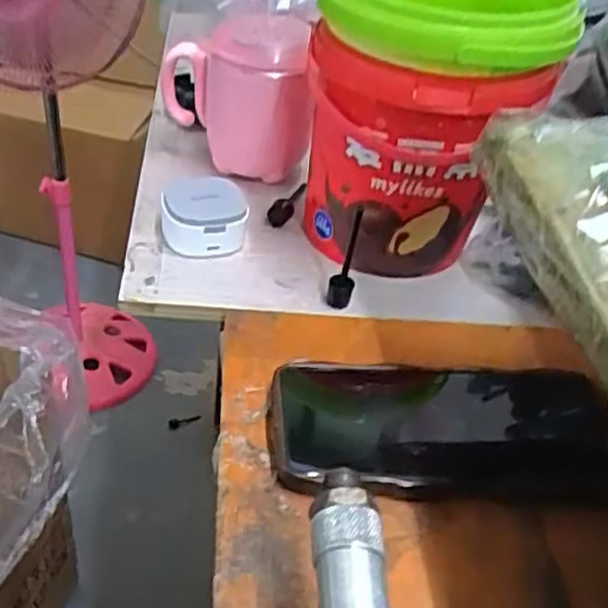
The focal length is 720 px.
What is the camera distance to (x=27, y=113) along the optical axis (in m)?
1.383

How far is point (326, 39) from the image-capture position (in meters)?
0.433

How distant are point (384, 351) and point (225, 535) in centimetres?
15.1

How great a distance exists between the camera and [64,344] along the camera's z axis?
2.464ft

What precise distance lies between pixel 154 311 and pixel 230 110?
0.643ft

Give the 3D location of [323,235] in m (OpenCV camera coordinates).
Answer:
(0.010, -0.042, 0.485)

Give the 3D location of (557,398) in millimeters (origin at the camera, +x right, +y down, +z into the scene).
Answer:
(172, 69, 532)

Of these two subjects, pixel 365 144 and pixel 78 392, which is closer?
pixel 365 144

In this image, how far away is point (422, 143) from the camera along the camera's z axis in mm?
421

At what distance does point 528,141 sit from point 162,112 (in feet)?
1.212

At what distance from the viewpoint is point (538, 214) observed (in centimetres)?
29.1

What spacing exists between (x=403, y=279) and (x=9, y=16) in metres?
0.727

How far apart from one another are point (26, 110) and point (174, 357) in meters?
0.544

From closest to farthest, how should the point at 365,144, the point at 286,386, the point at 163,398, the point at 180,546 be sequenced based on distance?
the point at 365,144 → the point at 286,386 → the point at 180,546 → the point at 163,398

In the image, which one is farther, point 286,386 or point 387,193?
point 286,386

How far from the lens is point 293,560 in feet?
0.996

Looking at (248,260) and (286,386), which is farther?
(286,386)

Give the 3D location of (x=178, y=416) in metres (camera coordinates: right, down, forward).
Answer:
(-0.233, 0.208, 1.313)

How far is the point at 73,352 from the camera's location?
752 mm

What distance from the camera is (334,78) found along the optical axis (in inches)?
16.95

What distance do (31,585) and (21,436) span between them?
0.921 feet

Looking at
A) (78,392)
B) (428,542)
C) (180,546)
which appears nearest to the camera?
(428,542)

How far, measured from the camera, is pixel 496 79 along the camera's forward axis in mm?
401
